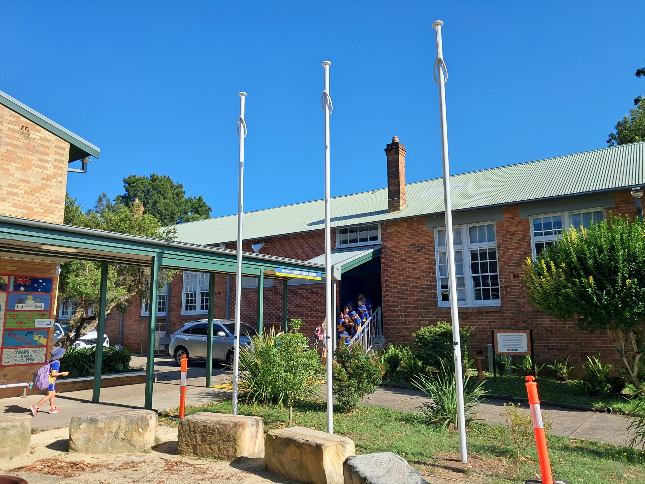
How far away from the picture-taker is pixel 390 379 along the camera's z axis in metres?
12.7

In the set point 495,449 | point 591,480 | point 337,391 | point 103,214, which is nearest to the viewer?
point 591,480

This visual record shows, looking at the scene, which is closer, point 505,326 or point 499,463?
point 499,463

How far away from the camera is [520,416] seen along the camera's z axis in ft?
20.2

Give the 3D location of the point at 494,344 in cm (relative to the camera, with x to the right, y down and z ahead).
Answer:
(470, 278, 1278)

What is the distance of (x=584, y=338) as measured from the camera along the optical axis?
12.9m

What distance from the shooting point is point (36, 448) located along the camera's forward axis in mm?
6715

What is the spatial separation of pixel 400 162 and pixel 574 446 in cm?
1253

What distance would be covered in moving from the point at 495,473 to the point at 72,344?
13699 millimetres

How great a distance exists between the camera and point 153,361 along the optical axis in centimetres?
918

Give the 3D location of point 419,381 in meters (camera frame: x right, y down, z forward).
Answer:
(2.53, 3.63, 12.21)

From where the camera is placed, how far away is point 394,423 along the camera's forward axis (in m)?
8.04

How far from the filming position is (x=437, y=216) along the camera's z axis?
51.4 feet

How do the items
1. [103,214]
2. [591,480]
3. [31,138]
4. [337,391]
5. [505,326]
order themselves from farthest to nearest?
[103,214] → [505,326] → [31,138] → [337,391] → [591,480]

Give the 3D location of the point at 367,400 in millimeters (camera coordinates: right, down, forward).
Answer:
(999, 3477, 10305)

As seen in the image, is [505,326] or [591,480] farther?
[505,326]

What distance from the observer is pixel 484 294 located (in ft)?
48.6

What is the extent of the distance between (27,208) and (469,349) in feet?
42.0

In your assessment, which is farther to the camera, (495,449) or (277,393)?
(277,393)

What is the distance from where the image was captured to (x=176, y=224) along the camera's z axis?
3083 centimetres

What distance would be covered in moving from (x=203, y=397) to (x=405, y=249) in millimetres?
8710

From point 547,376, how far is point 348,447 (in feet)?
32.6

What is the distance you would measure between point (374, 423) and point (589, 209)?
375 inches
